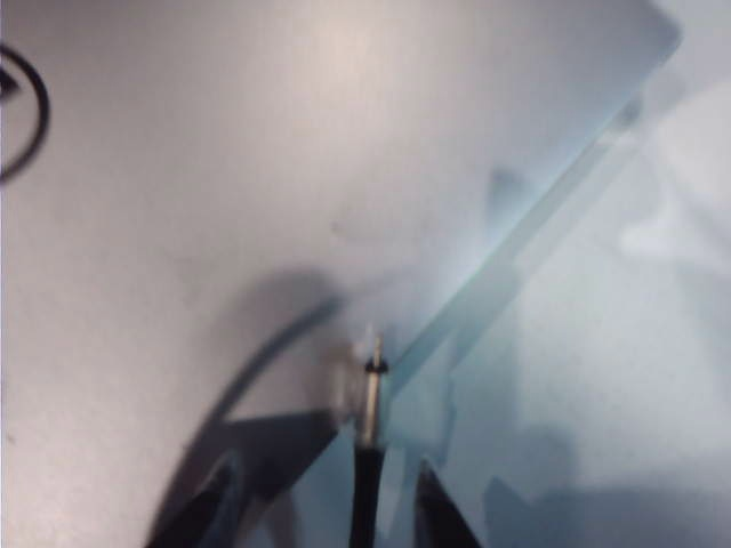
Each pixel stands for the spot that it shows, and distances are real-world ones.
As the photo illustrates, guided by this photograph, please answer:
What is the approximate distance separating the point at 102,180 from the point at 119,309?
0.099 ft

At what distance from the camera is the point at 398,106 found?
0.446 feet

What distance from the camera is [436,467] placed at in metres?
0.14

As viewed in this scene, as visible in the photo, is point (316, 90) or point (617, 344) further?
point (617, 344)

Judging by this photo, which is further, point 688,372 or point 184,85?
point 688,372

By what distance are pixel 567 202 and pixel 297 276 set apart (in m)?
0.09

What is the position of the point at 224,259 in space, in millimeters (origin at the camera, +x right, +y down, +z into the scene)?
(-35, -4, 121)

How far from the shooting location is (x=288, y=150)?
0.13 metres

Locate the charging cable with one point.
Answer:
(363,481)

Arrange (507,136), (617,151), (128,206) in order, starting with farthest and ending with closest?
(617,151)
(507,136)
(128,206)

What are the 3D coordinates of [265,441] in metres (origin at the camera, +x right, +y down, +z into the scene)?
(-0.024, 0.037, 0.116)

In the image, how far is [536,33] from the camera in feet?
0.48

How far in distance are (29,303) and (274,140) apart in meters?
0.07

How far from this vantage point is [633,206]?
6.47 inches

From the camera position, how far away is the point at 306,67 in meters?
0.13

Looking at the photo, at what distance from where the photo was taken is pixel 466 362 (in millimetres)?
146

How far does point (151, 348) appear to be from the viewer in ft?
0.38

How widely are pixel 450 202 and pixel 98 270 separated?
0.09 m
